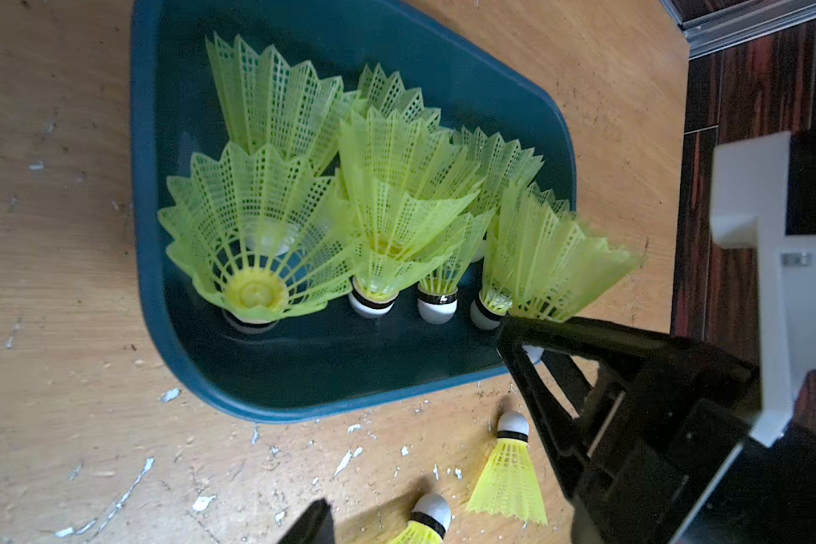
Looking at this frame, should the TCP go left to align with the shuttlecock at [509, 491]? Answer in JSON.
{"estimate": false}
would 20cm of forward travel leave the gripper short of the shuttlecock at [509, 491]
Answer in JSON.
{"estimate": false}
